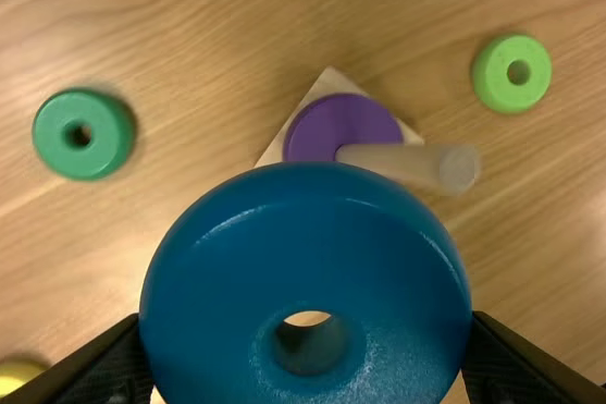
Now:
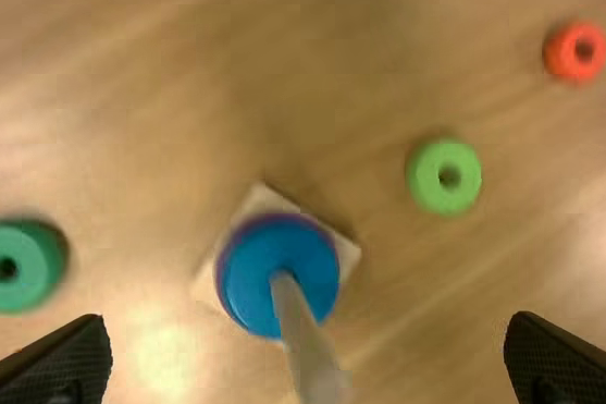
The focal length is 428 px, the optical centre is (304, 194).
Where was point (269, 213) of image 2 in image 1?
[338, 94]
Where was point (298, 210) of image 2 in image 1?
[366, 95]
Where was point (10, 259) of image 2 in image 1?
[85, 126]
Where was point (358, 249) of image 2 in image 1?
[421, 140]
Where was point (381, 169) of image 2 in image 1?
[447, 65]
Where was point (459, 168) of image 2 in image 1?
[529, 65]
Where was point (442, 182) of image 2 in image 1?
[510, 78]
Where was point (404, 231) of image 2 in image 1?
[465, 130]
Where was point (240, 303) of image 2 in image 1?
hidden
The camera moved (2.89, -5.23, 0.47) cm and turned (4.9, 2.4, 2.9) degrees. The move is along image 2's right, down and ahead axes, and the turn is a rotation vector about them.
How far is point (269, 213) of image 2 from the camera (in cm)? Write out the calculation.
Same point in image 1: (338, 94)
Lens distortion: small
Corrected for the turn = (338, 94) rotated by (-4.9, -2.4, -2.9) degrees = (316, 131)
Parallax in y = 131 - 213 = -82 px
Pixels from centre = 131 - 194 = -63 px
Depth = (focal length * move down - pixels from centre * move ahead) / parallax = (428 * (-5.23) - (-63) * 0.47) / (-82) = (-2238.44 - (-29.61)) / (-82) = -2208.83 / (-82) = 26.9 cm
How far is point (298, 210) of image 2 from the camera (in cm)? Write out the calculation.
Same point in image 1: (366, 95)
Lens distortion: small
Corrected for the turn = (366, 95) rotated by (-4.9, -2.4, -2.9) degrees = (343, 131)
Parallax in y = 131 - 210 = -79 px
Pixels from centre = 131 - 194 = -63 px
Depth = (focal length * move down - pixels from centre * move ahead) / parallax = (428 * (-5.23) - (-63) * 0.47) / (-79) = (-2238.44 - (-29.61)) / (-79) = -2208.83 / (-79) = 28.0 cm
